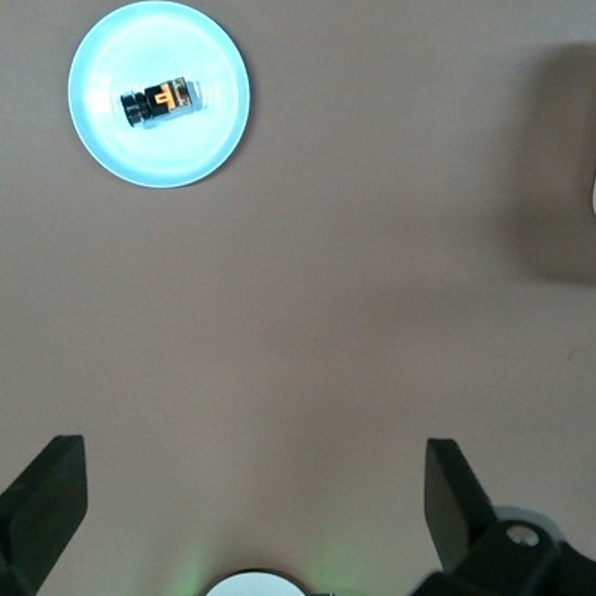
The true width of the blue plate is 0.184m.
